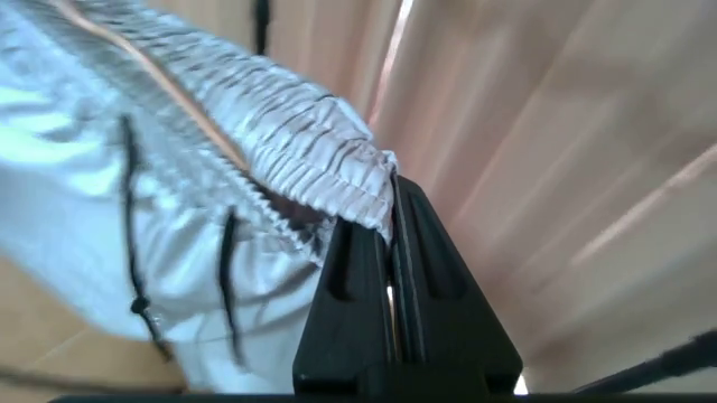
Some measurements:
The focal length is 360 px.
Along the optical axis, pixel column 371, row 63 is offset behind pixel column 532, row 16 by 18 centimetres.
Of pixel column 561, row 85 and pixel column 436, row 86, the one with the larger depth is pixel column 436, row 86.
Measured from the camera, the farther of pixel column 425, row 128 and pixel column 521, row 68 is pixel column 425, row 128.
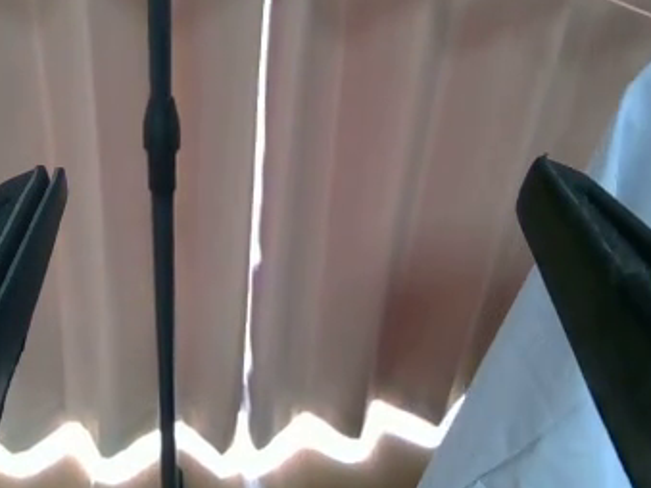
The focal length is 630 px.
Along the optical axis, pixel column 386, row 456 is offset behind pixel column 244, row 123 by 49 centimetres.
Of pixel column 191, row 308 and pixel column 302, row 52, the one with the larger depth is pixel column 191, row 308.
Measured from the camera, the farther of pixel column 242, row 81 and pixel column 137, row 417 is pixel column 137, row 417.
